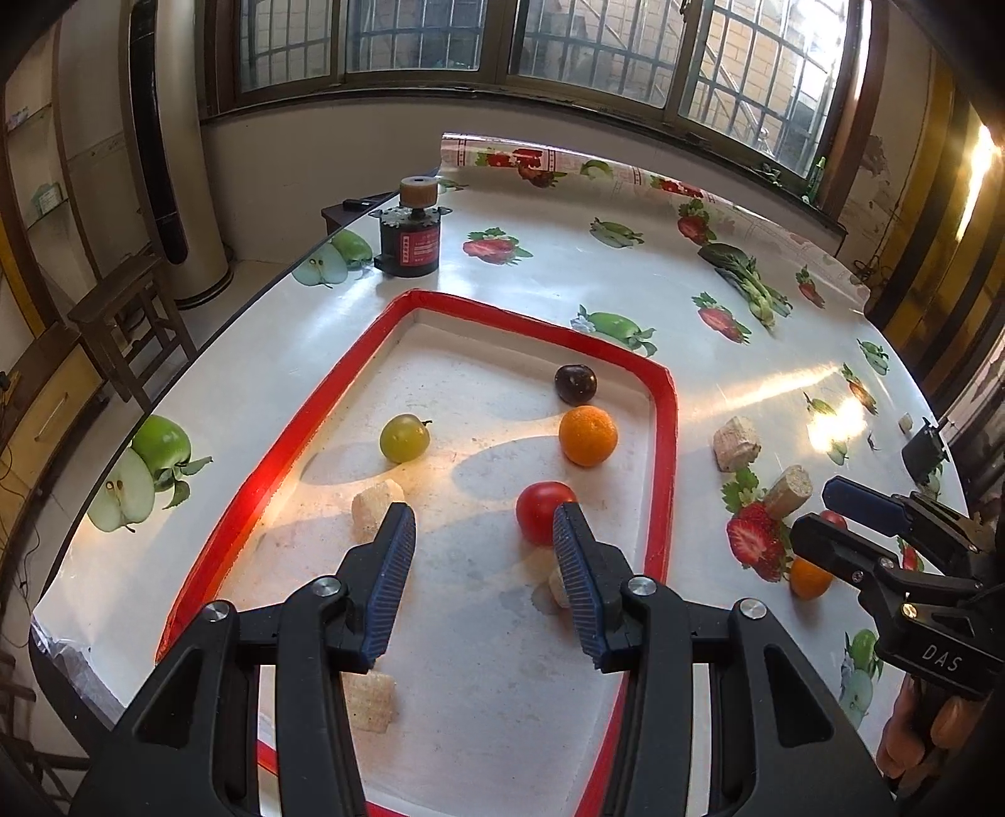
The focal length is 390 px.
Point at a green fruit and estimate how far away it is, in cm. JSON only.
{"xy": [162, 444], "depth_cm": 18.7}
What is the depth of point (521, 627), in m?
0.166
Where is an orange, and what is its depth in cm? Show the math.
Position in the image: (588, 432)
Edges: (565, 413), (608, 456)
Size in the image = √((608 - 565)² + (456 - 413)²) = 61 px
Real size ≈ 3.5 cm
Depth = focal length × real size / size in the image = 390 × 3.5 / 61 = 22.4 cm
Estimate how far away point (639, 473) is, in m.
0.229
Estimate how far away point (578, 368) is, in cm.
24.8
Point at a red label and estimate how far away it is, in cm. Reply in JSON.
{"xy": [420, 247], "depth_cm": 32.5}
